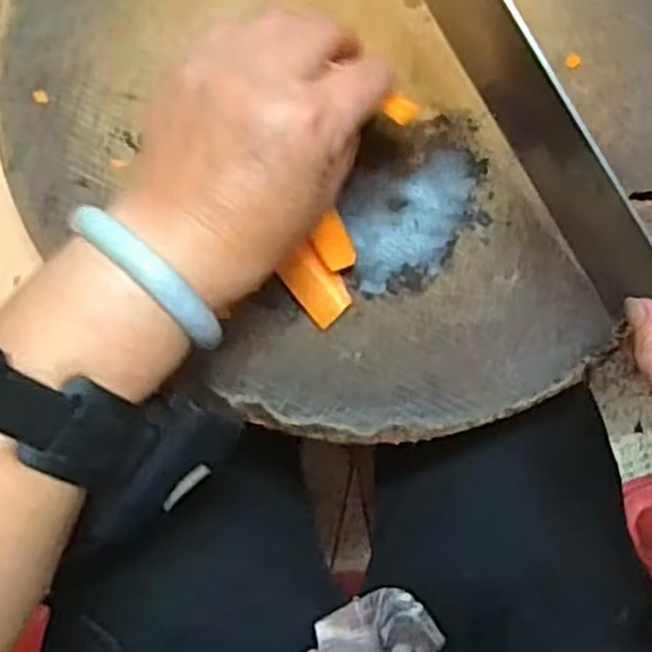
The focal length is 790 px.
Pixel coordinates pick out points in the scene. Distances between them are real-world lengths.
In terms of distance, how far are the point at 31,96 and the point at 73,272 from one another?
0.14m

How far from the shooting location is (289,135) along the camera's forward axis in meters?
0.30

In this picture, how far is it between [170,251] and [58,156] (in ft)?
0.46

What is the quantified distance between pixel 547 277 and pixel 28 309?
0.775 ft

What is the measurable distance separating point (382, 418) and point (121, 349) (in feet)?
0.46

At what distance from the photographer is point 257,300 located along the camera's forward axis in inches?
15.85

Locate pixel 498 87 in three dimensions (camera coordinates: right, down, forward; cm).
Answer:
(9.0, -12.4, 39.8)

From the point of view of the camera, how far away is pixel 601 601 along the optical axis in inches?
17.05

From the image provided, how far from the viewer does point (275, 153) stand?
0.988ft

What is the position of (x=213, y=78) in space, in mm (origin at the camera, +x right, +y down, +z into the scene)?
(-40, -94, 310)

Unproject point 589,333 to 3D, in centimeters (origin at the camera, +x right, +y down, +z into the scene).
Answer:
(13.6, 0.4, 39.1)

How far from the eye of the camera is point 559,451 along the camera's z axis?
456 mm

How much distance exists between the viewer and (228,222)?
0.31 m

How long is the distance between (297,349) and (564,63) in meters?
0.20

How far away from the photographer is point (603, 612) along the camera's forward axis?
0.43m

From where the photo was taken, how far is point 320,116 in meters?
0.30

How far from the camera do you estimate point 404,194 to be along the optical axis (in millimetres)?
404

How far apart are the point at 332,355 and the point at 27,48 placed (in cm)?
20.9
